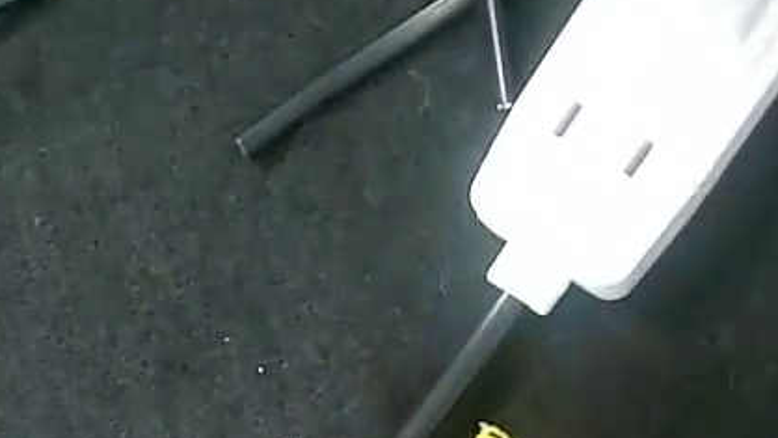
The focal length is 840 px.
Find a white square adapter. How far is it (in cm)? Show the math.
Location: (687, 36)
Endpoints: (549, 49), (727, 161)
Size in the image = sqrt((727 - 549)^2 + (161 - 49)^2) = 210 px
Physical size ≈ 3.1 cm
Distance = focal length * physical size / size in the image = 840 * 3.1 / 210 = 12.4 cm
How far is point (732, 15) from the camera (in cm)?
11.2
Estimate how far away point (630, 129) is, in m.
0.122
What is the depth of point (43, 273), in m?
0.177
